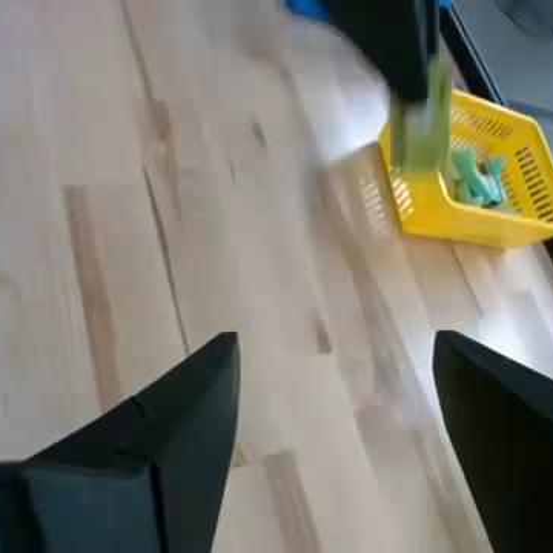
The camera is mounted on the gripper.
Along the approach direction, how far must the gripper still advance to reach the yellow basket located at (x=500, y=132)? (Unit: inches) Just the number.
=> 13.8
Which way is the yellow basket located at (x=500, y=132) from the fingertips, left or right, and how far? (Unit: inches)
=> 6.3 right
